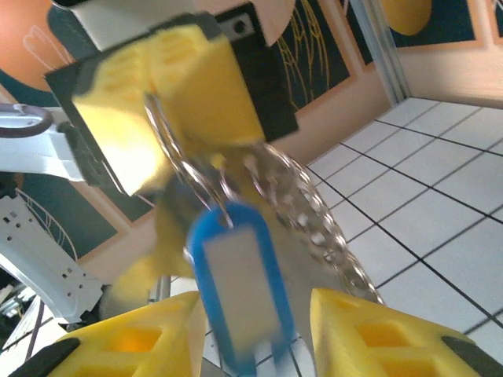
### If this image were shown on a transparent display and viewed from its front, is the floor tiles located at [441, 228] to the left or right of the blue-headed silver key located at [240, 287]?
right

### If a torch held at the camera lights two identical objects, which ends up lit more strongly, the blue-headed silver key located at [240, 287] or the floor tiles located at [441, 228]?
the blue-headed silver key

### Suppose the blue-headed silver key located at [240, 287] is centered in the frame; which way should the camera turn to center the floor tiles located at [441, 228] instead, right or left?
right

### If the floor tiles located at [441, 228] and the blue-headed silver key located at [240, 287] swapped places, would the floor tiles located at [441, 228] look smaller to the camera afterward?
no

